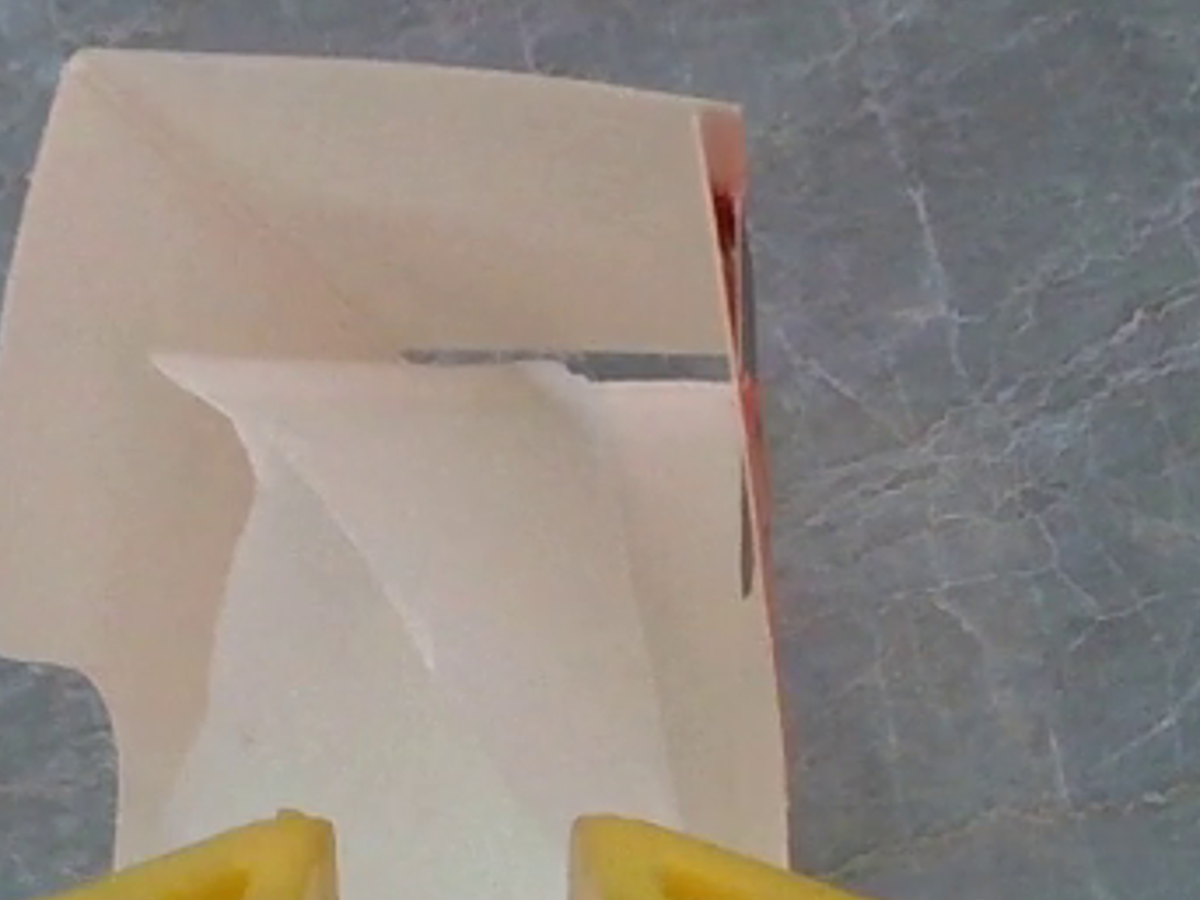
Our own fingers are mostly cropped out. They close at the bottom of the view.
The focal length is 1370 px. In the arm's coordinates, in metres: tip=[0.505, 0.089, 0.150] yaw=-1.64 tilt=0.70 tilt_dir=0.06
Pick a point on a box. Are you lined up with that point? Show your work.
Box: at (365, 201)
Going straight down, the gripper lands at: (541, 778)
Gap right in the image ≈ -0.011 m
Gap up in the image ≈ 0.058 m
Image right, in the arm's axes = (cos(yaw), sin(yaw)) = (cos(-1.64), sin(-1.64)) = (-0.069, -0.998)
Image up, in the arm's axes = (-sin(yaw), cos(yaw)) = (0.998, -0.069)
Move = gap right * image right + gap up * image up = -0.011 * (-0.069, -0.998) + 0.058 * (0.998, -0.069) = (0.059, 0.007) m
Target = tip + move = (0.505, 0.089) + (0.059, 0.007) = (0.564, 0.096) m
Distance to move = sqrt(0.059^2 + 0.007^2) = 0.059 m
Lined up (within 0.02 m)? 0.059 >= 0.02, so no
